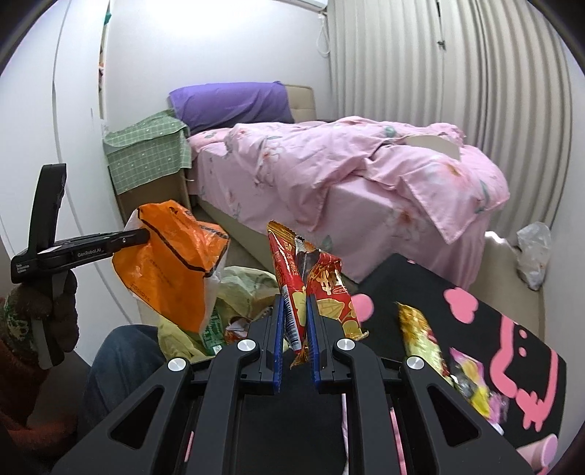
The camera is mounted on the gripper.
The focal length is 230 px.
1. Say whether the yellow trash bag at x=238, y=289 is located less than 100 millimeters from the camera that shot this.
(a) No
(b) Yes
(a) No
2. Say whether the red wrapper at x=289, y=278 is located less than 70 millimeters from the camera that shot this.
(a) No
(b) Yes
(a) No
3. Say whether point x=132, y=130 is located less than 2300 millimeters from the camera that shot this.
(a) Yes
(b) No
(a) Yes
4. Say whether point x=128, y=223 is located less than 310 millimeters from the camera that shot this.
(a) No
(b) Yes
(b) Yes
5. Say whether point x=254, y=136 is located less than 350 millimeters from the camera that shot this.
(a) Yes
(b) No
(b) No
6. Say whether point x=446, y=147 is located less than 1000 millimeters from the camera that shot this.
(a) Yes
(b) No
(a) Yes
